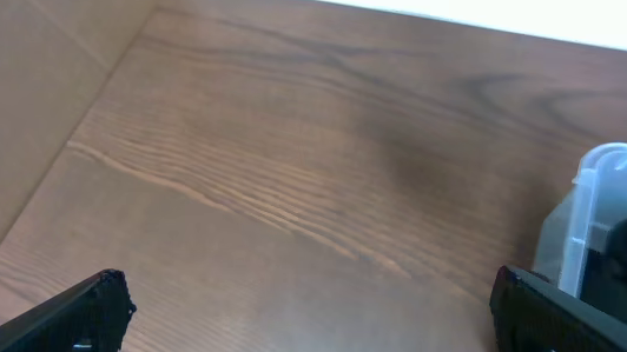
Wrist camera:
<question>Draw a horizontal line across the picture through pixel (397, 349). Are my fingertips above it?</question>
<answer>Yes.</answer>
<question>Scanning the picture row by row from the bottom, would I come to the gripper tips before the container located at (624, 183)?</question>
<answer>Yes.</answer>
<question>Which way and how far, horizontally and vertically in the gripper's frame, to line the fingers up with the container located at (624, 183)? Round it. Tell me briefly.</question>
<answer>The gripper should go 0.28 meters right and 0.09 meters down.</answer>
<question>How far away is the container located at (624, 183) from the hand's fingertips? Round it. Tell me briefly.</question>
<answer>It's 0.36 meters.</answer>
